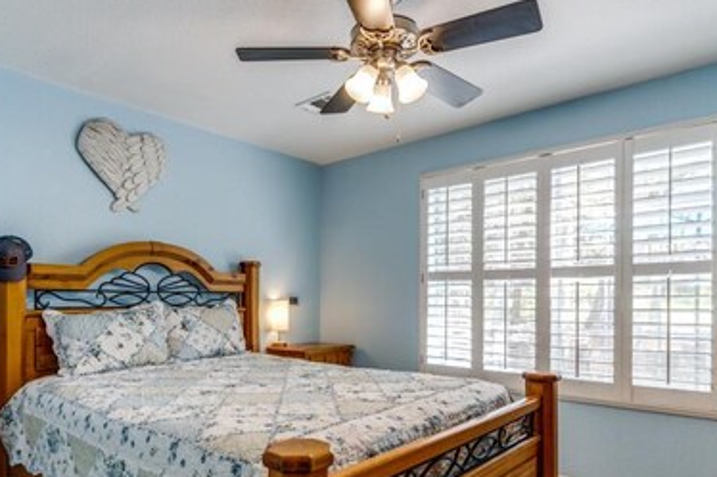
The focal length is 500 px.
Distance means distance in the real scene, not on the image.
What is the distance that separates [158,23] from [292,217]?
8.09 feet

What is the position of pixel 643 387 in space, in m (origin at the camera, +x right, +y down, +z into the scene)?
(1.78, 0.95, 3.08)

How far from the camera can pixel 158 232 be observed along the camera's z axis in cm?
380

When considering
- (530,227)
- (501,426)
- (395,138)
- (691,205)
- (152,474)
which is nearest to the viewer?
(152,474)

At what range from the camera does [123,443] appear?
1.83 meters

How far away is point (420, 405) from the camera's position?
6.70 feet

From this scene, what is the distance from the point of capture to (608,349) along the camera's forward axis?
325cm

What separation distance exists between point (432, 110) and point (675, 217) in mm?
1734

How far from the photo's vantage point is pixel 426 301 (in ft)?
13.9

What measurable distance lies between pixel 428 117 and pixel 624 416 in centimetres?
251

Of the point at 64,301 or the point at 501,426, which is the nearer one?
the point at 501,426

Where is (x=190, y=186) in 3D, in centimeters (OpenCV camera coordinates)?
(-136, -39, 406)

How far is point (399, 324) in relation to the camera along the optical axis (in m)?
4.40

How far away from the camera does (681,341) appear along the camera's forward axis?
300cm

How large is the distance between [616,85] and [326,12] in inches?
78.8

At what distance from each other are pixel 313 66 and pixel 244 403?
2.02 meters

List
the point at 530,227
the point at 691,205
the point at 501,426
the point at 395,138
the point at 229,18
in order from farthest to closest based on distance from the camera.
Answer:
the point at 395,138 → the point at 530,227 → the point at 691,205 → the point at 229,18 → the point at 501,426

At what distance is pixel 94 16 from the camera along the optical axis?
8.49 feet

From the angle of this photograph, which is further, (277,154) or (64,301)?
(277,154)

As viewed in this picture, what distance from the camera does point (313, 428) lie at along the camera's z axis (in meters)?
1.68

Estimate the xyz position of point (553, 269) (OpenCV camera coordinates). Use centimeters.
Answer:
(137, 24, 356)

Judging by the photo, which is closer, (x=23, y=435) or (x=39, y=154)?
(x=23, y=435)

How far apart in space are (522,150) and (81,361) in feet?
10.8
